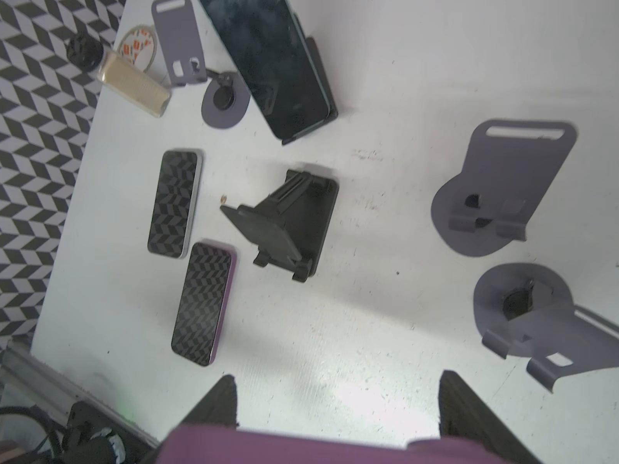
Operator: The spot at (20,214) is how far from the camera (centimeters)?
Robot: That's 47.2 cm.
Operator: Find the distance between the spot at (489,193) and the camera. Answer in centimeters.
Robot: I'd say 18.8 cm.
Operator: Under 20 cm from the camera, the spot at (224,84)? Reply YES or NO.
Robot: NO
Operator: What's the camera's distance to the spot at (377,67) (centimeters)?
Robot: 32.0 cm from the camera.
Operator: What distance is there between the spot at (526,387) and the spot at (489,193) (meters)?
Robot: Around 0.178 m, point to point.
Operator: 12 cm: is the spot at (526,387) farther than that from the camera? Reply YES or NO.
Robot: YES
